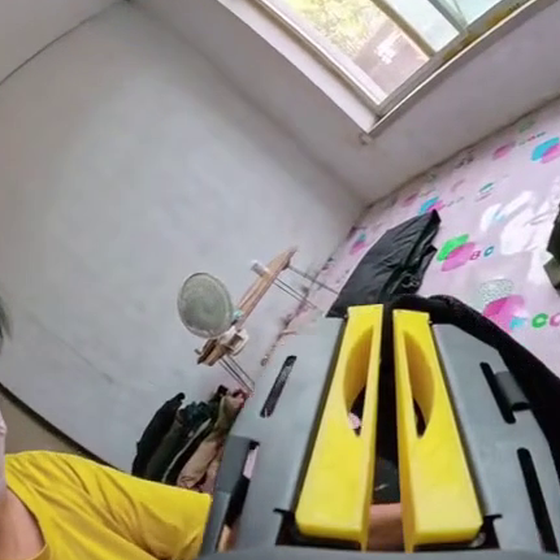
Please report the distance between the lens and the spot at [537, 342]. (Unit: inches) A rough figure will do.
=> 26 inches from the camera.
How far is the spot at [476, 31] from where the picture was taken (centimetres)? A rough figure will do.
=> Roughly 154 centimetres from the viewpoint.
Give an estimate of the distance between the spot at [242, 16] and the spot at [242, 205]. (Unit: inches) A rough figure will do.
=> It comes to 53 inches.
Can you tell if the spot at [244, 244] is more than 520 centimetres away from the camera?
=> no
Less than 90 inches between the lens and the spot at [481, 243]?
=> yes
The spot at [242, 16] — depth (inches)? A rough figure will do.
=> The camera is 88 inches from the spot at [242, 16].
